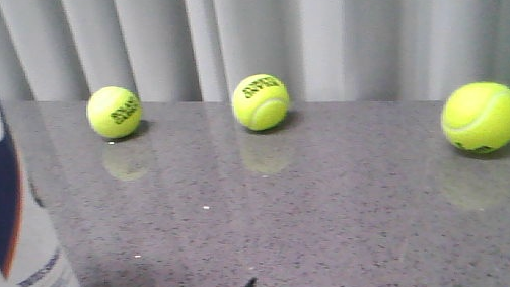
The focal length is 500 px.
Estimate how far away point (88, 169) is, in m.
0.608
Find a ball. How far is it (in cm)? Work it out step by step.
Location: (482, 112)
Endpoints: (482, 82), (482, 152)
Apparent span = 152 - 82 = 70 px
Physical span ~ 6.4 cm
Depth = focal length * physical span / apparent span = 500 * 6.4 / 70 = 45.7 cm
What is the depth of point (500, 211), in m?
0.405
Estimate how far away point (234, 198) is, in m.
0.493
